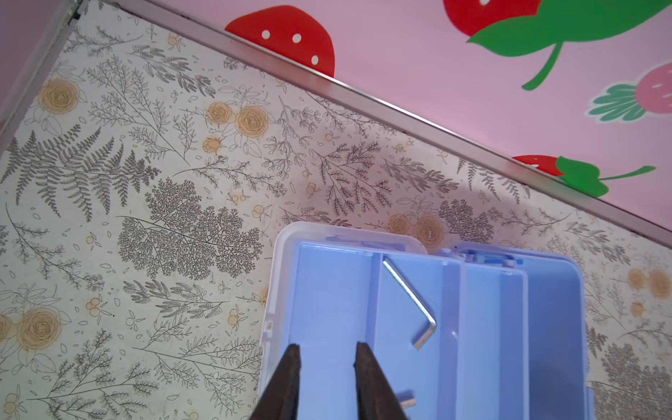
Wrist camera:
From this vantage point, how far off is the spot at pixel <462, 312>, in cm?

17.0 centimeters.

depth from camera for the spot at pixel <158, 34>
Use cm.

29.9 centimeters.

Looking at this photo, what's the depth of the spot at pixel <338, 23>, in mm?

271 millimeters.

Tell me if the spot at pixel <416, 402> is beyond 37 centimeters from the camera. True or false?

False.

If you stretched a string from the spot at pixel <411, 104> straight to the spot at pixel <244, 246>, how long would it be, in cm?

28.4 centimeters.

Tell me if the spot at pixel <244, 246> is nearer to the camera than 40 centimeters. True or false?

True.

